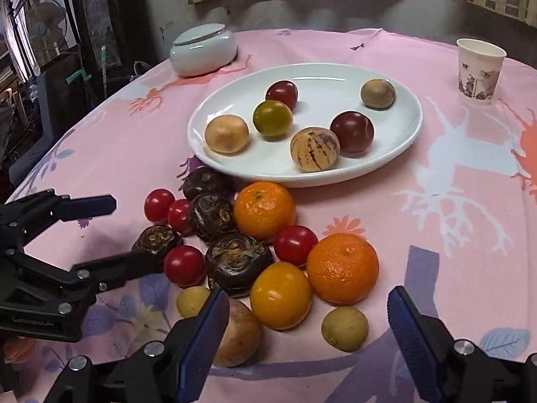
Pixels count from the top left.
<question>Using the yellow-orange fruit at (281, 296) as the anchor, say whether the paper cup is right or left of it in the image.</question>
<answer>right</answer>
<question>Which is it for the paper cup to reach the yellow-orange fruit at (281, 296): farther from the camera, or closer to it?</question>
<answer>closer</answer>
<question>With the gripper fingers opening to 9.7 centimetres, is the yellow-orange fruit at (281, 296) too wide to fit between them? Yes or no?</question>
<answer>no</answer>
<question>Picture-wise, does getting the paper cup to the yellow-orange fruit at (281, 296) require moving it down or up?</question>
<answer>down</answer>
